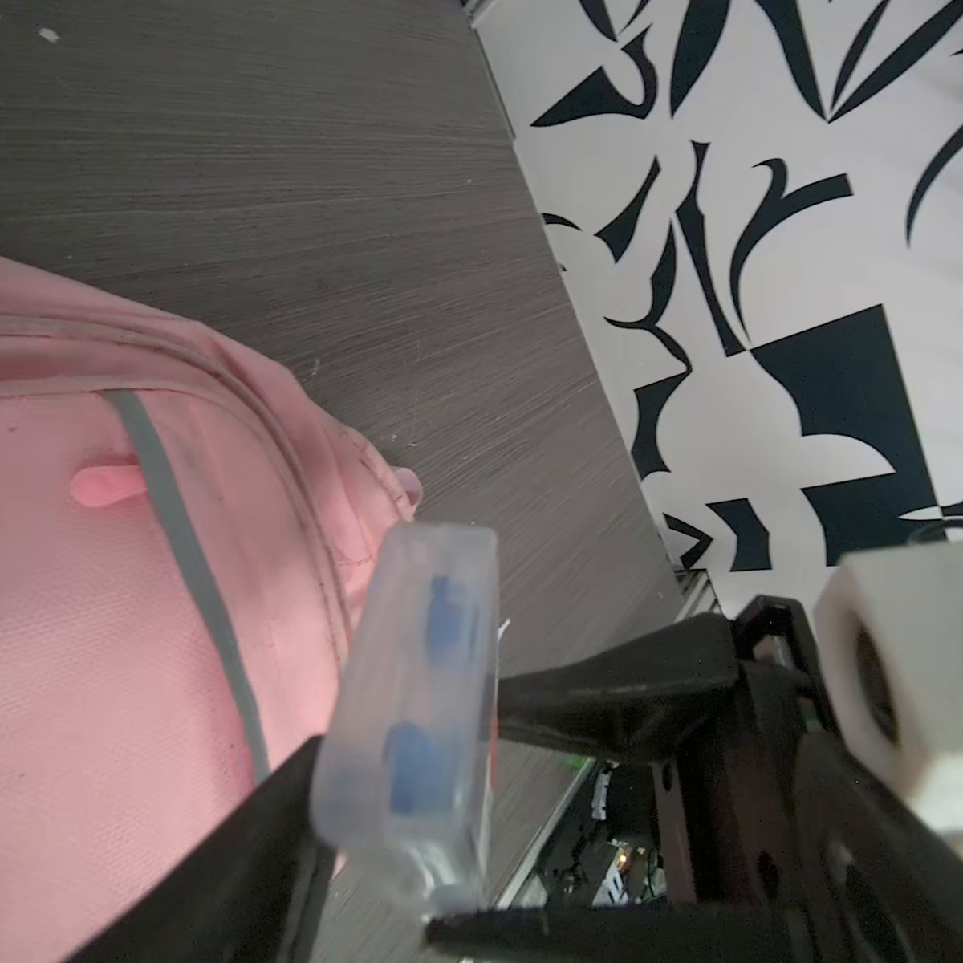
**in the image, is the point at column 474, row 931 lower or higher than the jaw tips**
Lower

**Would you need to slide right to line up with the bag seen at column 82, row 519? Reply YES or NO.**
NO

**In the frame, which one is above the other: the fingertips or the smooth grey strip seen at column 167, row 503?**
The smooth grey strip seen at column 167, row 503

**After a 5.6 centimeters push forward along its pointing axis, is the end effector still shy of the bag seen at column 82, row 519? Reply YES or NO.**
YES

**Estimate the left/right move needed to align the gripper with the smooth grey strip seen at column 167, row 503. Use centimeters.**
Left 15.1 centimeters

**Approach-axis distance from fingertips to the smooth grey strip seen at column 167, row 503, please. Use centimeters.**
12.0 centimeters

